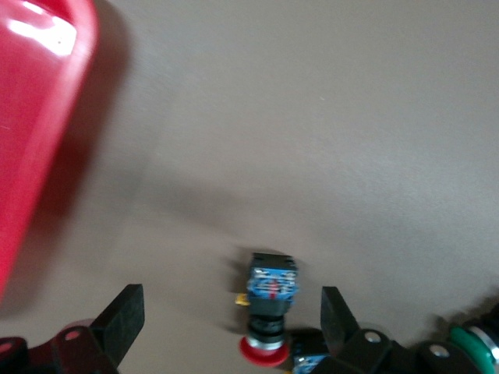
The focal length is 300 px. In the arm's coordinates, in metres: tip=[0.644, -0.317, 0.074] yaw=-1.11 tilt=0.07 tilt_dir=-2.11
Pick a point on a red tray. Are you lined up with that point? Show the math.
Red tray: pixel (47, 35)
Going straight down, the gripper lands at: (235, 254)
Offset right in the picture ≈ -0.124 m
Offset up in the picture ≈ 0.162 m
Picture right, in the arm's axes = (cos(yaw), sin(yaw)) = (cos(-1.11), sin(-1.11)) = (0.445, -0.896)
Picture up, in the arm's axes = (-sin(yaw), cos(yaw)) = (0.896, 0.445)
Move = offset right · picture right + offset up · picture up = -0.124 · (0.445, -0.896) + 0.162 · (0.896, 0.445) = (0.090, 0.183) m
New position = tip + move = (0.644, -0.317) + (0.090, 0.183) = (0.734, -0.134) m
Length of the move = √(0.090² + 0.183²) = 0.204 m
Lined up (within 0.02 m)? 0.204 ≥ 0.02, so no
